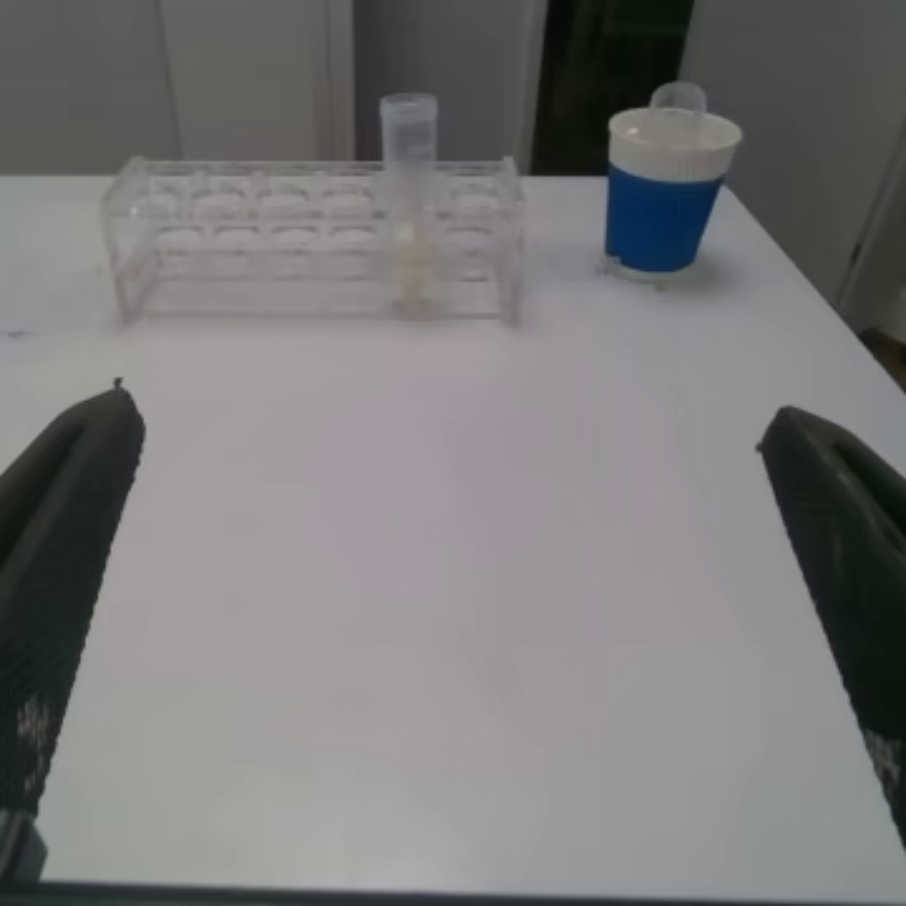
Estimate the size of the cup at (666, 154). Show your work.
True size ≈ 11.8 cm
Edge pixels: (621, 272), (692, 86)
Size in the image = √((692 - 621)² + (272 - 86)²) = 199 px
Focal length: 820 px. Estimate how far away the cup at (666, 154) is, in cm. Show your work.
Depth = focal length · true size / size in the image = 820 · 11.8 / 199 = 48.6 cm
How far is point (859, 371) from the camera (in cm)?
44.5
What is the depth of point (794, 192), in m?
1.530
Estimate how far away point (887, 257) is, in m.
1.592
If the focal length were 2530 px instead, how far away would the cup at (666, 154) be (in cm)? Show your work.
Depth = focal length · true size / size in the image = 2530 · 11.8 / 199 = 150.0 cm
